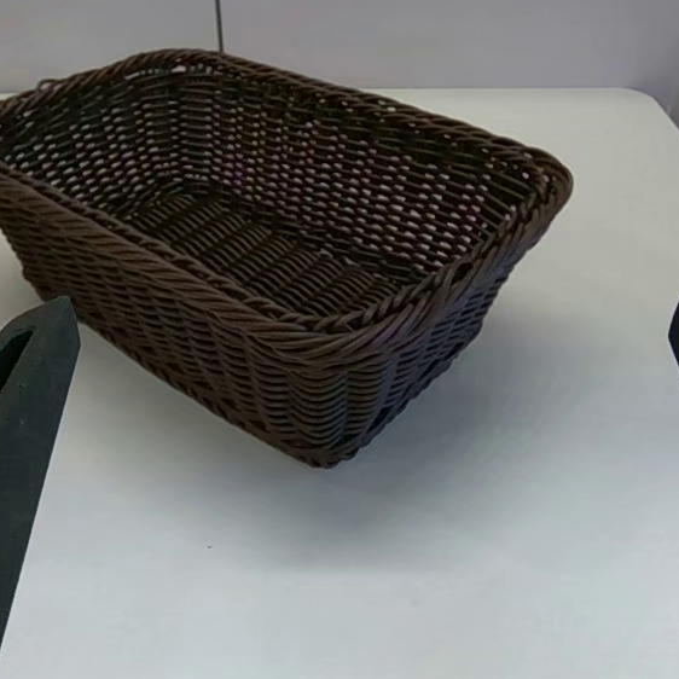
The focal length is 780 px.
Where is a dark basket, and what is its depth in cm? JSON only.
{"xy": [276, 225], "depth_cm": 51.1}
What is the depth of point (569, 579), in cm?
30.9
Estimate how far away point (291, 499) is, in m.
0.346
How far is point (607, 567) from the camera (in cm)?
31.3
